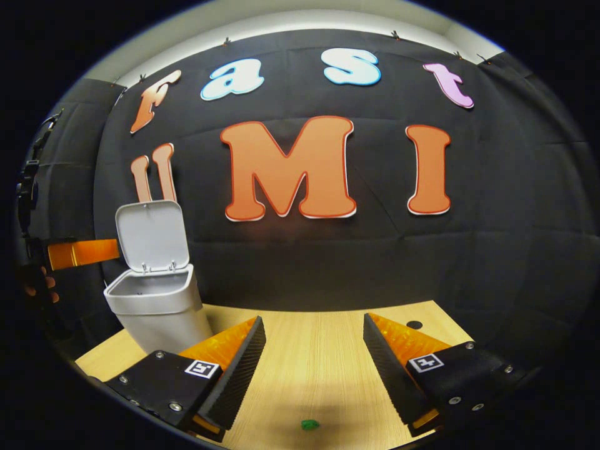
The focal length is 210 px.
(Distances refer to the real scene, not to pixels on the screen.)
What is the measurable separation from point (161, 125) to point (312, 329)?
0.929 metres

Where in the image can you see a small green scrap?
(309, 425)

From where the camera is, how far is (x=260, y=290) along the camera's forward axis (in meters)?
0.656

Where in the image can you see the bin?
[161,312]

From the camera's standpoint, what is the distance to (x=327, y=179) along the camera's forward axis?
54.4 cm

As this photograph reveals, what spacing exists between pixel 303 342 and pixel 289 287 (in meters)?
0.218

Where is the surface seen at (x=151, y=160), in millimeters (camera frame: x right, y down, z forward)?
(-519, -260, 530)

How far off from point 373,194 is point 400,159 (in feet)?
0.495

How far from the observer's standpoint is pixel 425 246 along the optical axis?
0.589 m

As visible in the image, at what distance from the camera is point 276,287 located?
0.649 meters

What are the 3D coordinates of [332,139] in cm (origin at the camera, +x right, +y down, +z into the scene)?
(8.9, -26.9, 51.2)

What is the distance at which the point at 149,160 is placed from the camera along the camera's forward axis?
0.528m

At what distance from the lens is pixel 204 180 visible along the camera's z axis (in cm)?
54.4

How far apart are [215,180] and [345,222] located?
16.01 inches

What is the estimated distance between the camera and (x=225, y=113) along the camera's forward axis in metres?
0.487

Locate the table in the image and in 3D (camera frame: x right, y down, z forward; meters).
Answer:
[317, 362], at (0.043, 0.400, 0.405)

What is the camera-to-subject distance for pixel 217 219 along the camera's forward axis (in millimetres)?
586
